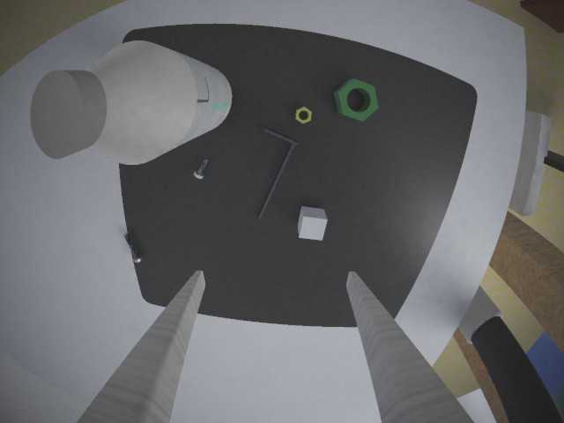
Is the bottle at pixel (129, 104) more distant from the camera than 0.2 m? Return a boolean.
False
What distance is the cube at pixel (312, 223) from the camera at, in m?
0.227 m.
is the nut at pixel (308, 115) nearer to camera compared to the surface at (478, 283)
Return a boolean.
True
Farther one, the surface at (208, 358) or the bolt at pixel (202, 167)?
The surface at (208, 358).
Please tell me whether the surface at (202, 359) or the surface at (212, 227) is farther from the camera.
The surface at (202, 359).
